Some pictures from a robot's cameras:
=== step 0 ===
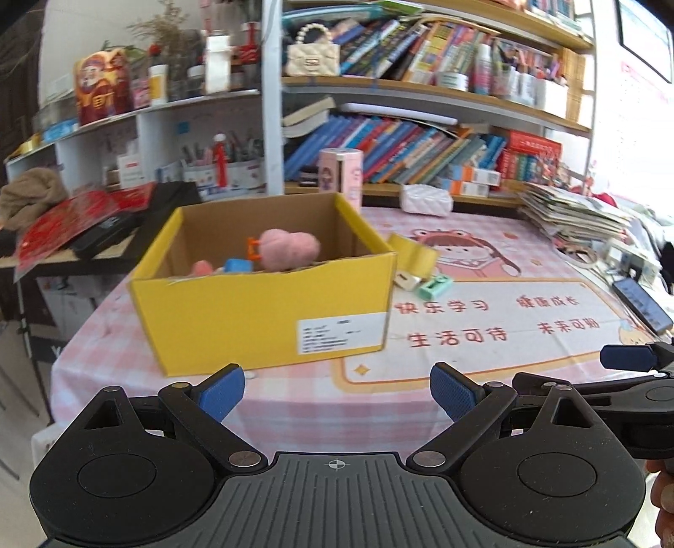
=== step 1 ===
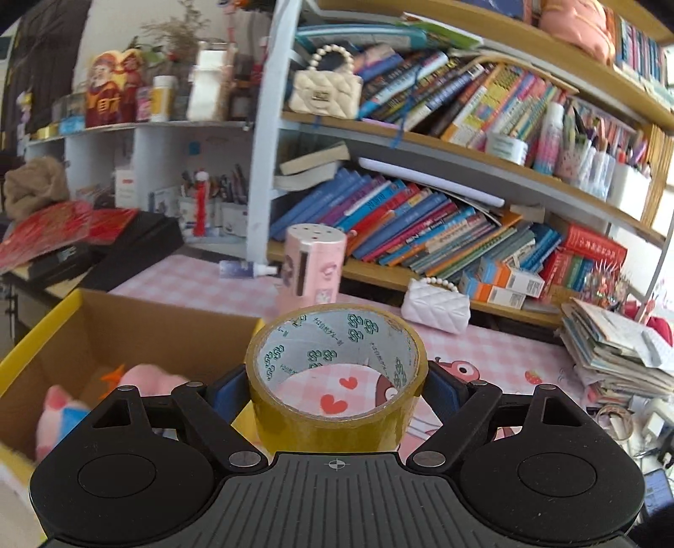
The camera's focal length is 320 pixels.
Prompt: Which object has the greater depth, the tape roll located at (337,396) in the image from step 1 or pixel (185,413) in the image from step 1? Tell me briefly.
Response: The tape roll located at (337,396) in the image from step 1 is more distant.

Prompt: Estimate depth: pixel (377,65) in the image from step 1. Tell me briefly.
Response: The camera is 47.9 cm from pixel (377,65) in the image from step 1.

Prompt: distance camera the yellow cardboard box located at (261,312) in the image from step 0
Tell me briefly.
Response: It's roughly 26.5 cm from the lens.

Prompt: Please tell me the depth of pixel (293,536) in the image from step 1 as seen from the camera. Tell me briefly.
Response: Depth: 3.9 cm.

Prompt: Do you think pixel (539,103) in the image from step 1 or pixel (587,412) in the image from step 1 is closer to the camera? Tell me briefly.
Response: The closer one is pixel (587,412) in the image from step 1.

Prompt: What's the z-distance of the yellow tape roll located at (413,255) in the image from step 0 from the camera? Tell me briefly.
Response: I'd say 41.2 cm.

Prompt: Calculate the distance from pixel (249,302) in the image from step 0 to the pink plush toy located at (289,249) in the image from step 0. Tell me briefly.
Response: Looks like 11.7 cm.

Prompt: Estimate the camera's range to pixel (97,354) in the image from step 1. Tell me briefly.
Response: The depth is 30.9 cm.

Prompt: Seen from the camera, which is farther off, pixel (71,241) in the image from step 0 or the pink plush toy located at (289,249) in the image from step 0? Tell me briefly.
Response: pixel (71,241) in the image from step 0

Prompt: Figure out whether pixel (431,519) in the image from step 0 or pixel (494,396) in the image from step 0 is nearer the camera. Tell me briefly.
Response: Pixel (431,519) in the image from step 0 is the nearer one.

